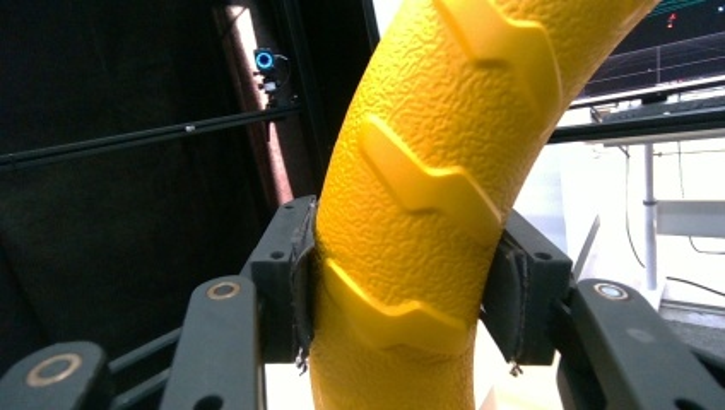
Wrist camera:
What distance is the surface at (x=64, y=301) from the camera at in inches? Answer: 41.3
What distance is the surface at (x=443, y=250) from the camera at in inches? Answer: 2.7
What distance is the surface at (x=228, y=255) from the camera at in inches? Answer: 55.2
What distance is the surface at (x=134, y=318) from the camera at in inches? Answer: 46.3
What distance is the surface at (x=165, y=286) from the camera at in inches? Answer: 48.7
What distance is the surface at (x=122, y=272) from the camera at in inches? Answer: 45.1
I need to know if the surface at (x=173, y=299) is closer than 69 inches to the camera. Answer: yes
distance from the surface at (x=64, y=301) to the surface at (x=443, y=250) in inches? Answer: 52.4
